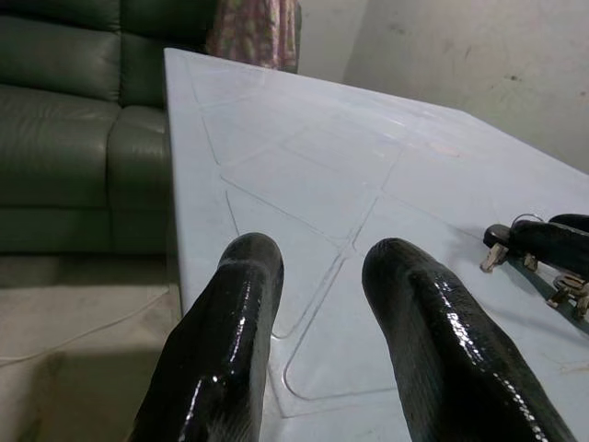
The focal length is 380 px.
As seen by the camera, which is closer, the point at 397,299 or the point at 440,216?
the point at 397,299

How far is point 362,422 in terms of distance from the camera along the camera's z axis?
13.2 centimetres

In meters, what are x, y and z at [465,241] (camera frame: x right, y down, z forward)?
(0.127, 0.019, 0.286)

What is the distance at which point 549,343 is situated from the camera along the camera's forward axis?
0.204 meters

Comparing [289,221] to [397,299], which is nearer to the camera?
[397,299]

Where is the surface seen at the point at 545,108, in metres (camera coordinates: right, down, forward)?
(0.670, -0.297, 1.020)

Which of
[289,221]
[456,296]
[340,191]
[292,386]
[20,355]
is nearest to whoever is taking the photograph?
[456,296]

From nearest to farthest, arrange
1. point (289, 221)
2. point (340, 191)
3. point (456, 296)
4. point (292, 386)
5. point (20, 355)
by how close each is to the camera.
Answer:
point (456, 296)
point (292, 386)
point (289, 221)
point (340, 191)
point (20, 355)

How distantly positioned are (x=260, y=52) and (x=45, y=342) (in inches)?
41.47

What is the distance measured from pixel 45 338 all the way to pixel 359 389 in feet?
3.280

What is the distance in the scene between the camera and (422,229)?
287 millimetres

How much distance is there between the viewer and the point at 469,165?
1.660ft

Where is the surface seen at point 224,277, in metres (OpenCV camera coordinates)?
(-0.015, 0.012, 0.074)

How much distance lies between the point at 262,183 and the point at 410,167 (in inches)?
8.47

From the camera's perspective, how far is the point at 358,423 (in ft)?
0.430

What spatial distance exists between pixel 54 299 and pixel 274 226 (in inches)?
39.24

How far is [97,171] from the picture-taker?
91.5cm

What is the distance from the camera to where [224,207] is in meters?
0.242

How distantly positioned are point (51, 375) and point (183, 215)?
85.7 cm

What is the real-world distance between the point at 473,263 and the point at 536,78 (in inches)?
41.14

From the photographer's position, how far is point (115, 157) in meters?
0.926

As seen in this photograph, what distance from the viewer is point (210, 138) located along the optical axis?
1.143 ft

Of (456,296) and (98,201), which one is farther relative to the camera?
(98,201)
